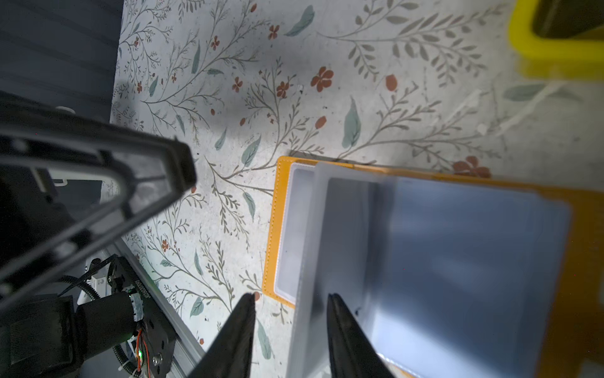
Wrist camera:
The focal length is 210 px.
**Please tell me the depth of point 489,300 as seen from the camera. Reply in plain English.**
Roughly 94 mm from the viewpoint.

**For point 151,317 and point 457,13, how much farther from the camera is the first? Reply in plain English.**
Point 151,317 is 173 mm farther back.

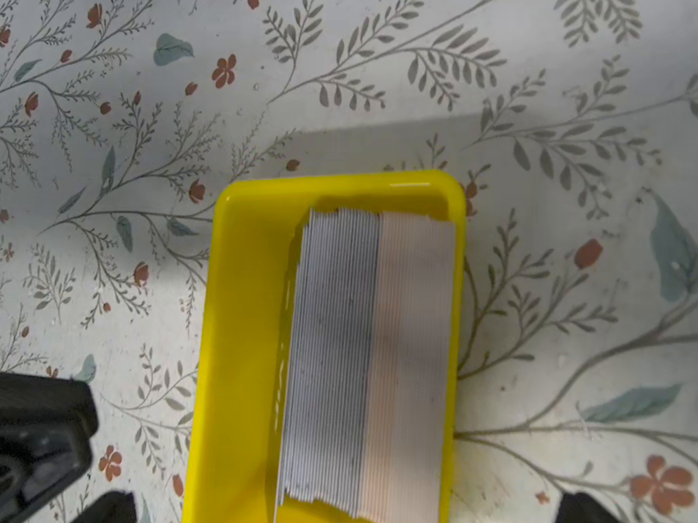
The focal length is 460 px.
**Please tell me the depth of point 253,69 as seen from the camera. Reply in plain English.**
Roughly 231 mm from the viewpoint.

**For point 266,139 and point 695,134, how much farther from the camera is the first? Reply in plain English.**
Point 266,139 is 76 mm farther back.

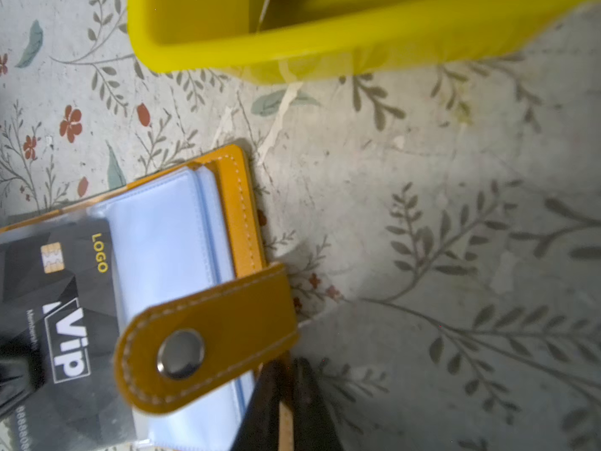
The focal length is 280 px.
**Please tell me the depth of point 125,28 as seen from the camera. Reply in plain English.**
Roughly 114 mm from the viewpoint.

**For point 26,116 and point 444,360, how much farther from the camera is the first? Reply in plain English.**
Point 26,116 is 60 mm farther back.

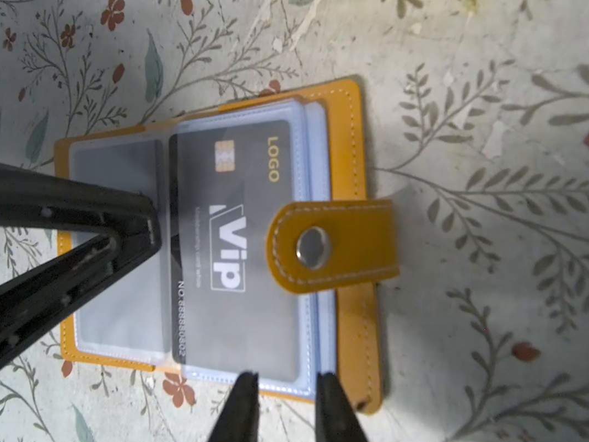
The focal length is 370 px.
**Please tell me the depth of point 468,123 as seen from the camera. Reply in plain English.**
Roughly 112 mm from the viewpoint.

